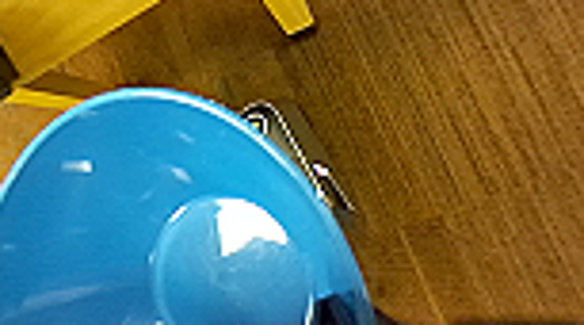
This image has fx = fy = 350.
nearer the camera, the blue bowl at (166,227) or the wooden floor at (471,147): The blue bowl
the point at (135,254)/the point at (467,86) farther from lens: The point at (467,86)
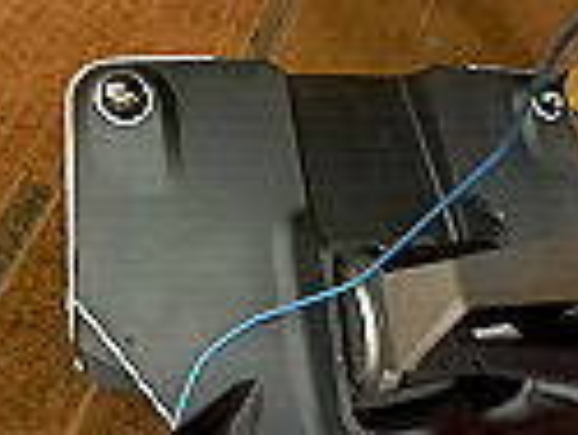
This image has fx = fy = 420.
nearer the camera, the point at (20,312) or the point at (321,303): The point at (321,303)
the point at (534,233)/the point at (312,386) farther from lens: The point at (534,233)
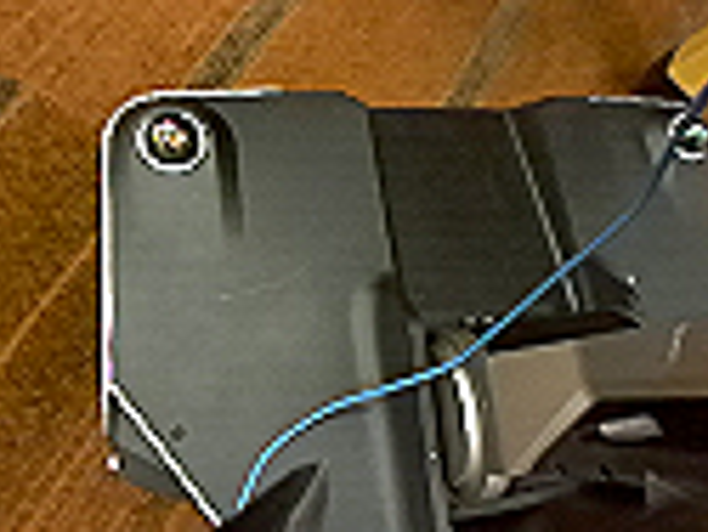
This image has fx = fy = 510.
nearer the camera, the point at (501,200) or the point at (155,200): The point at (155,200)
the point at (501,466)/the point at (53,342) farther from lens: The point at (53,342)
